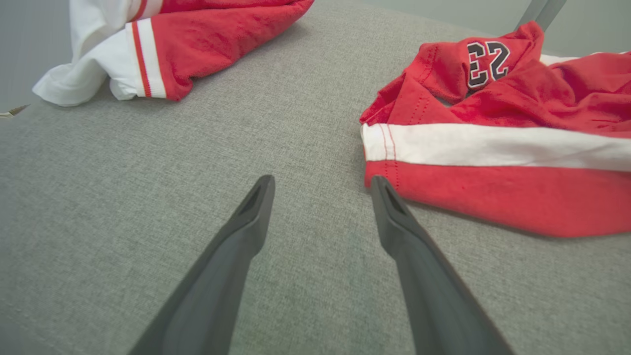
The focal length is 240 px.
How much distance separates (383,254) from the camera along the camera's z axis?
124 mm

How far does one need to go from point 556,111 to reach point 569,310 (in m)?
0.125

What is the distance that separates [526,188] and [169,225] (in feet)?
0.636

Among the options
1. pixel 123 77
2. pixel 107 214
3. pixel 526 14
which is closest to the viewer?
pixel 107 214

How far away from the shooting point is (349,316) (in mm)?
110

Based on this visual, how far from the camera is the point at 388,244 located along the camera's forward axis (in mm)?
83

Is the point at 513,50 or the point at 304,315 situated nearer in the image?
the point at 304,315

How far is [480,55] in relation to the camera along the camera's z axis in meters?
0.176

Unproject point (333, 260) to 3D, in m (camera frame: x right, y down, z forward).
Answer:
(0.010, 0.046, 0.122)

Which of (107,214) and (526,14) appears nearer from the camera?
(107,214)

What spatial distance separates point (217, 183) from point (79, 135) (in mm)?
110

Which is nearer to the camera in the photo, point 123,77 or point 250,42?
point 123,77

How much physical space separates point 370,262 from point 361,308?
0.022m

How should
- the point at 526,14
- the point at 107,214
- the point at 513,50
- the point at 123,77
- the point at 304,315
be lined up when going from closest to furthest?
1. the point at 304,315
2. the point at 107,214
3. the point at 123,77
4. the point at 513,50
5. the point at 526,14

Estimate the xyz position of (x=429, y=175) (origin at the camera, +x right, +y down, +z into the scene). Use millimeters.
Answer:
(62, 3, 129)

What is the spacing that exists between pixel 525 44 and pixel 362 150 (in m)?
0.157

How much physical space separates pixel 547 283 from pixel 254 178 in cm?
16.8

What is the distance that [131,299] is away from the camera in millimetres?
111

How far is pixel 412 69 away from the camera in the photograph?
0.192 m

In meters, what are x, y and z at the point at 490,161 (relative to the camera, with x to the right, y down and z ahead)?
(0.096, -0.005, 0.129)

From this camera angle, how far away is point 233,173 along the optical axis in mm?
146

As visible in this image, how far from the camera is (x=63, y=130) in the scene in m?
0.161

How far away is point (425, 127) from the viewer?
0.135 meters
